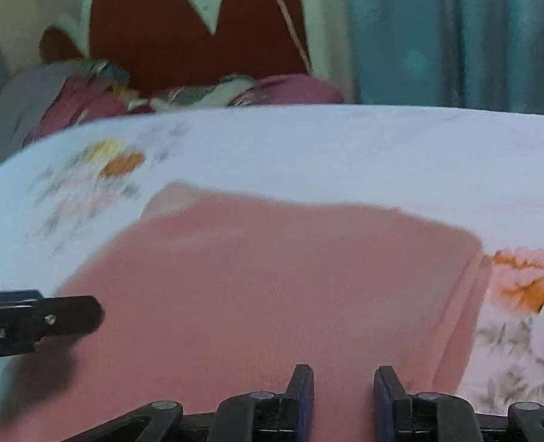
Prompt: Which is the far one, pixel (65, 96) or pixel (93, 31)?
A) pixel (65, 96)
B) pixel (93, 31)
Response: B

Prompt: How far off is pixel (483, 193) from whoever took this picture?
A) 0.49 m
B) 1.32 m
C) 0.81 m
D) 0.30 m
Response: D

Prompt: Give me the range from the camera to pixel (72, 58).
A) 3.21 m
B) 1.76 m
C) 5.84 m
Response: B

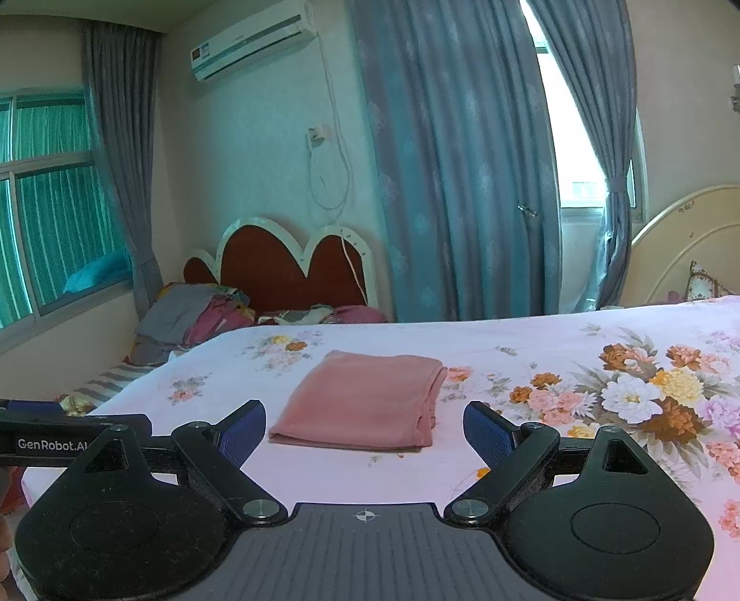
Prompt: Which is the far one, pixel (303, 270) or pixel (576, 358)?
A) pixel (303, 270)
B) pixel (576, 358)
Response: A

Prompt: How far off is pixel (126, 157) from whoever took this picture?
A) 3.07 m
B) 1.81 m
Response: B

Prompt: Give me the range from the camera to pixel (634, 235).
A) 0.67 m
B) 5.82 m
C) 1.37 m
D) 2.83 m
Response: C

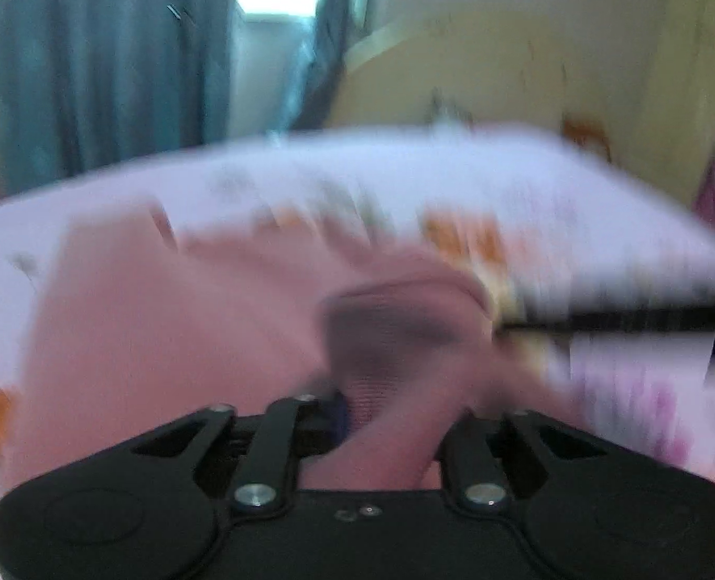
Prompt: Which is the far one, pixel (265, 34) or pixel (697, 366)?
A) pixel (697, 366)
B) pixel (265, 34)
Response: B

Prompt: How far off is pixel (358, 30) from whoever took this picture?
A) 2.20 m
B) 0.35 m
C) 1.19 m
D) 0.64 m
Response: C

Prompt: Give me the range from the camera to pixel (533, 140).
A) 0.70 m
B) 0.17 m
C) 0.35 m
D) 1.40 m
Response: A

